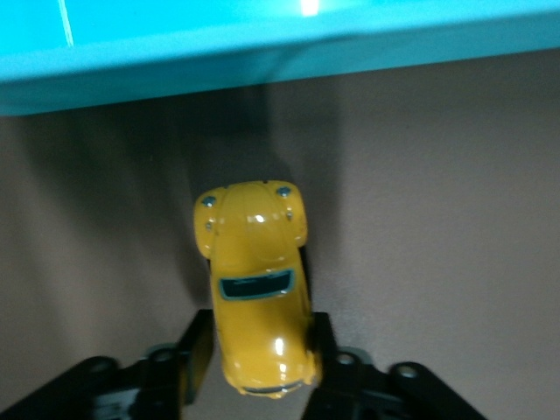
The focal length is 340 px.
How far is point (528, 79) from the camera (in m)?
0.154
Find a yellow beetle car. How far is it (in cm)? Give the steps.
Position in the image: (258, 289)
Edge pixels: (247, 182), (262, 396)
Size in the image = √((262 − 247)² + (396 − 182)²) = 215 px
Physical size ≈ 8.9 cm
Depth = focal length × physical size / size in the image = 340 × 8.9 / 215 = 14.1 cm
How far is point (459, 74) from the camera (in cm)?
15.3
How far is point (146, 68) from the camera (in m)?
0.092
